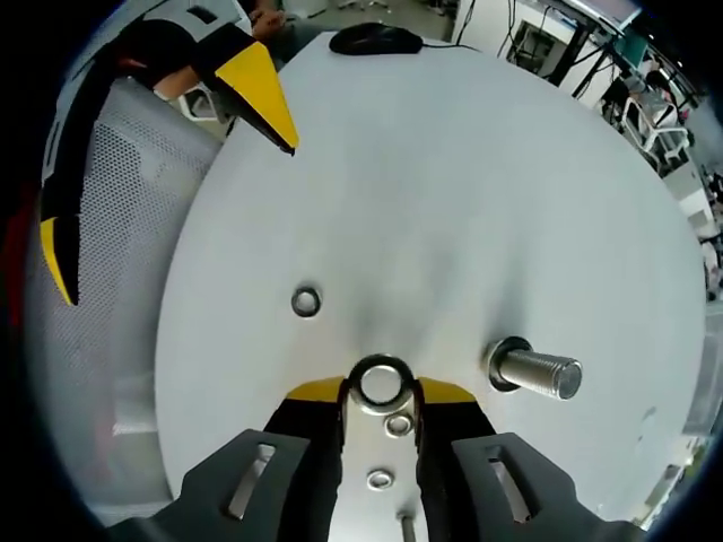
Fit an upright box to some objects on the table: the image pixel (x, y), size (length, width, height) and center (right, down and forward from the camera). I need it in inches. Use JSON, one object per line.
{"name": "silver metal bolt", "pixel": [512, 364], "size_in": [1.3, 1.1, 2.6], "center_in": [3.3, 2.0, 3.8]}

